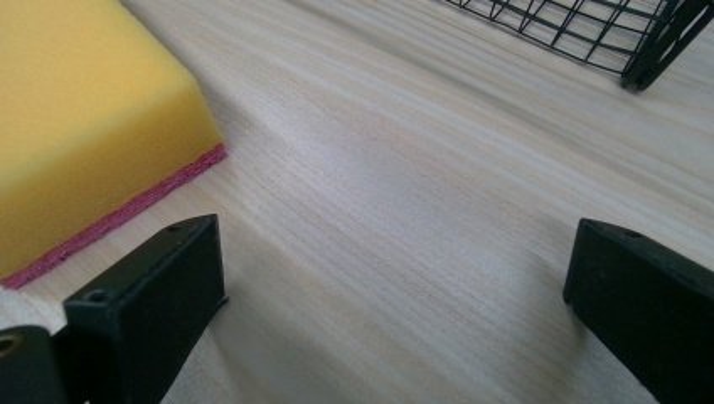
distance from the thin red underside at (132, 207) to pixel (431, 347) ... 9 cm.
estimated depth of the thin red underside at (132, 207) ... 10 cm.
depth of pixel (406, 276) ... 10 cm.
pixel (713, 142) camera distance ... 12 cm.
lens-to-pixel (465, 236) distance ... 10 cm.
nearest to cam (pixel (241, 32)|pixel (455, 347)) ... Pixel (455, 347).
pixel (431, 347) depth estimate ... 9 cm.
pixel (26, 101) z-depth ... 9 cm.
